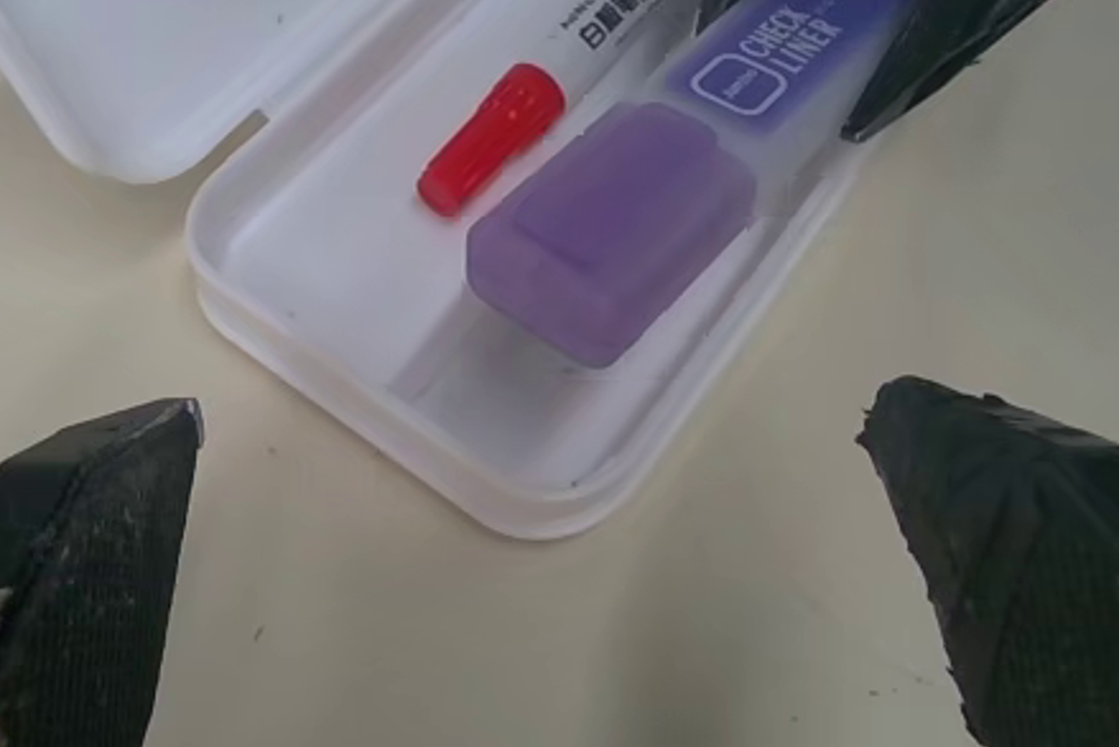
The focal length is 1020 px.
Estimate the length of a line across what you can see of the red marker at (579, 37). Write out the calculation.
True size ≈ 1.3 cm
Edges: (563, 21), (608, 66)
Size in the image = √((608 − 563)² + (66 − 21)²) = 64 px
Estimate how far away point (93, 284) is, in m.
0.184
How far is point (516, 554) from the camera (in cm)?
16.0
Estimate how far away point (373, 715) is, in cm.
14.7
